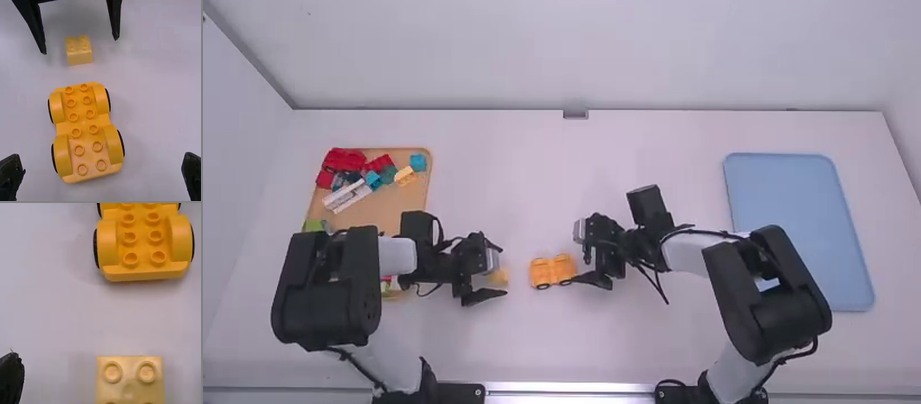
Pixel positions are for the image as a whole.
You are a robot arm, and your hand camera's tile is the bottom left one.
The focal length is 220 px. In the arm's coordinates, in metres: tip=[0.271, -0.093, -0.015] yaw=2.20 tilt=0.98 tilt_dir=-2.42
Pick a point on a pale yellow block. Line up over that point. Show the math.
Pale yellow block: pixel (129, 388)
Spot straight below the gripper: (120, 368)
Gap right in the picture ~ 0.004 m
Gap up in the picture ~ -0.008 m
Picture right, in the arm's axes = (cos(yaw), sin(yaw)) = (cos(2.20), sin(2.20)) = (-0.589, 0.808)
Picture up, in the arm's axes = (-sin(yaw), cos(yaw)) = (-0.808, -0.589)
Move = gap right * picture right + gap up * picture up = 0.004 * (-0.589, 0.808) + (-0.008) * (-0.808, -0.589) = (0.004, 0.008) m
New position = tip + move = (0.271, -0.093) + (0.004, 0.008) = (0.275, -0.085) m
Distance to move = sqrt(0.004**2 + 0.008**2) = 0.009 m
Already lined up (within 0.02 m)? 0.009 < 0.02, so yes
